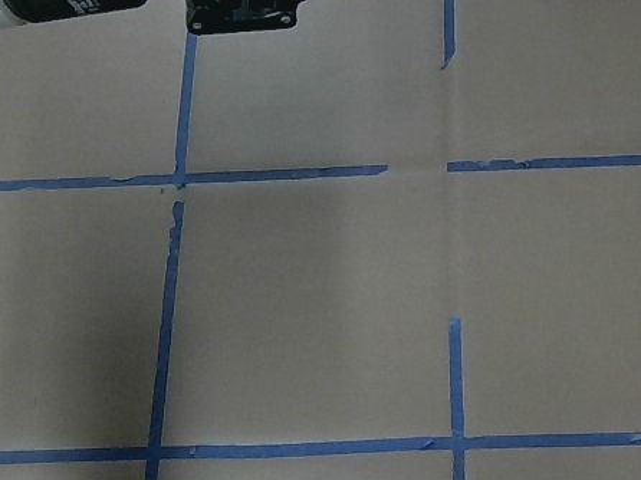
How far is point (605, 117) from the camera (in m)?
0.899
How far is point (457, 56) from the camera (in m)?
0.933
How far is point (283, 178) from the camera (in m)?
0.888
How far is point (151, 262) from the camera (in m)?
0.867
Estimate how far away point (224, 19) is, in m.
0.542
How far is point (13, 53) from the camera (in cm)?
95.8
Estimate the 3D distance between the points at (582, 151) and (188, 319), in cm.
36.8
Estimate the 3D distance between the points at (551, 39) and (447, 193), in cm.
18.6
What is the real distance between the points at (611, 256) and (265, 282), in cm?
29.3
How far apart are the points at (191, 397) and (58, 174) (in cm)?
24.8
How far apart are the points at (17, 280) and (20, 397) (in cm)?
10.2
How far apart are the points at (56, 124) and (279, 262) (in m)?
0.258
